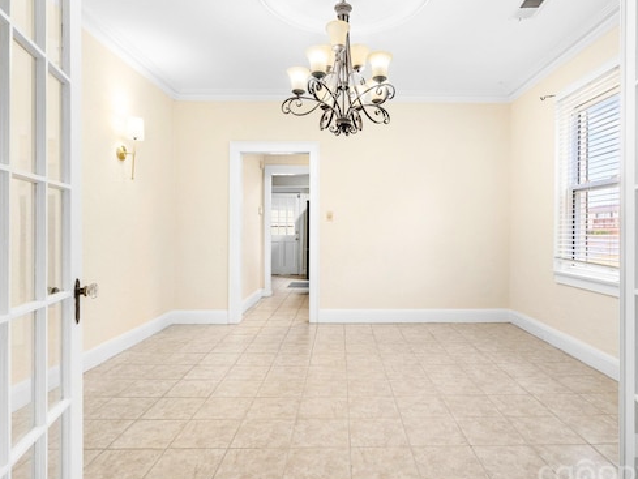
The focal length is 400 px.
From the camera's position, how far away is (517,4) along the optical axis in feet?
8.86

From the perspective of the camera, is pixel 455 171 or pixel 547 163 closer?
pixel 547 163

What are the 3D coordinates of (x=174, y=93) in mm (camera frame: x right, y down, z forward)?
(-1599, -1636, 4612)

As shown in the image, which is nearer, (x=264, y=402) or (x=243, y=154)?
(x=264, y=402)

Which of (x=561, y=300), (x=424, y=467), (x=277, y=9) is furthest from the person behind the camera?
(x=561, y=300)

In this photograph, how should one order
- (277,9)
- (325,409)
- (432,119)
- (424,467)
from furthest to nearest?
(432,119) → (277,9) → (325,409) → (424,467)

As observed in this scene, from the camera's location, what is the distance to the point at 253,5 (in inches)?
112

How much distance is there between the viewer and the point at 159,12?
9.95ft

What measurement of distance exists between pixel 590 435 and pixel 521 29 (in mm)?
2900

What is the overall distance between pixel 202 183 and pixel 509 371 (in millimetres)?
3647

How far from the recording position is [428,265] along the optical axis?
4585 mm

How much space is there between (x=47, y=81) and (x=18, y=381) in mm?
796

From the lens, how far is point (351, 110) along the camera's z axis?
2.92 metres

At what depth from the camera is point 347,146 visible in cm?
457

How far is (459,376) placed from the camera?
2900 millimetres

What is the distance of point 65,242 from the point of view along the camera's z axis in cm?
128

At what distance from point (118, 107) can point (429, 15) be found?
2685 mm

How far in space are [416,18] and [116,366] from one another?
354cm

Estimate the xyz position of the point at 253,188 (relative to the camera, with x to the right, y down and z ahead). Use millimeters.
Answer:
(-950, -762, 6085)

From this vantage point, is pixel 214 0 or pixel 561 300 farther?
pixel 561 300

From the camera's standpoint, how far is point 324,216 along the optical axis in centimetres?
463

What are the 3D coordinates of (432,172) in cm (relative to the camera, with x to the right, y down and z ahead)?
(132, -77, 454)

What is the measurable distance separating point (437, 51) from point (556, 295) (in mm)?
2462
